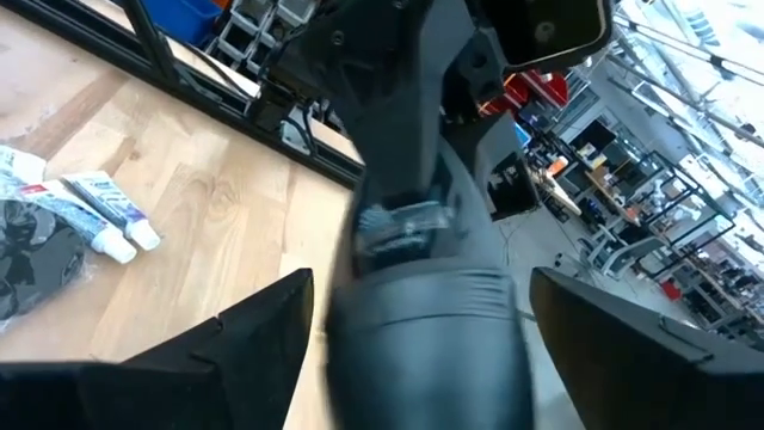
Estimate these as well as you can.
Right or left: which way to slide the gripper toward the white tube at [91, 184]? left
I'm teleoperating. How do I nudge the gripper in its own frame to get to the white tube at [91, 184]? left 0.277 metres / down 0.038 metres / forward 0.238 metres
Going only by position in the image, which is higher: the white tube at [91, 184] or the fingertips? the white tube at [91, 184]
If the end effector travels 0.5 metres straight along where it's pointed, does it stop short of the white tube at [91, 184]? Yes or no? no
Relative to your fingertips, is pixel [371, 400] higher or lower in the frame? lower
